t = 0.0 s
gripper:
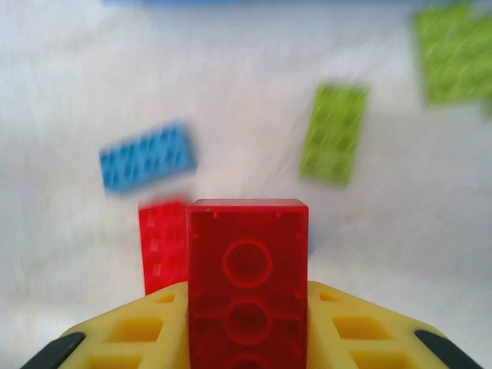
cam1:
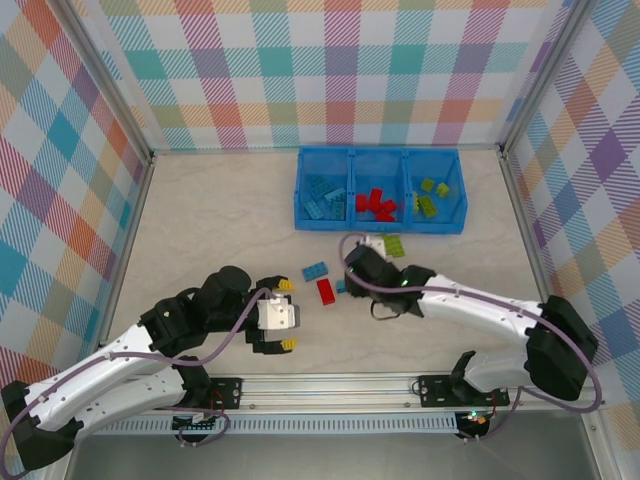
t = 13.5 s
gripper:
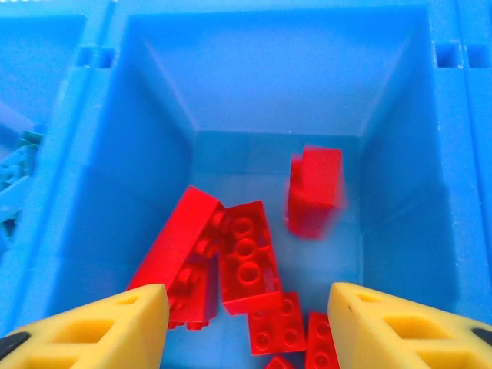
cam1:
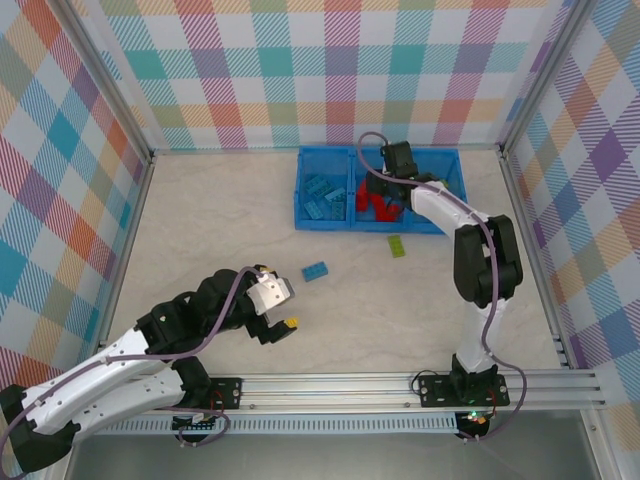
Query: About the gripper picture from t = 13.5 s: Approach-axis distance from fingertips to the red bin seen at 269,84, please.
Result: Around 11.6 centimeters
